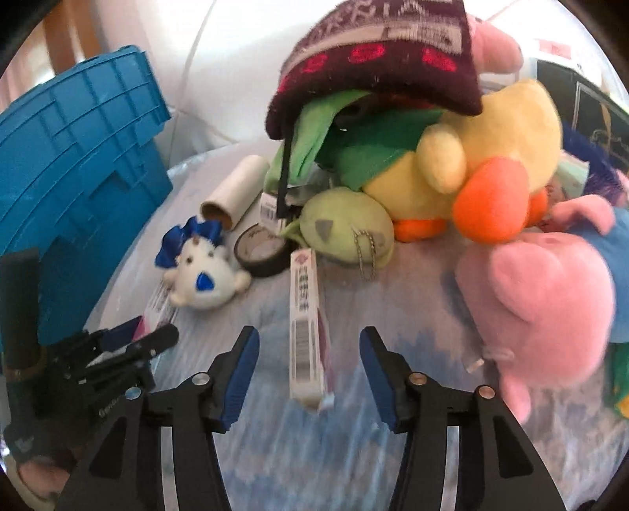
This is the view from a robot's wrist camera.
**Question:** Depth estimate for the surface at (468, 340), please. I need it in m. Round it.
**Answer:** 0.13

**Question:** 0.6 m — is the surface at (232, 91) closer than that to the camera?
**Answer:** yes

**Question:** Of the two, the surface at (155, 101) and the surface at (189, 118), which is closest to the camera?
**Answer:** surface at (155, 101)

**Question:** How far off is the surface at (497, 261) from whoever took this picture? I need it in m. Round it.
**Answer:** 0.08

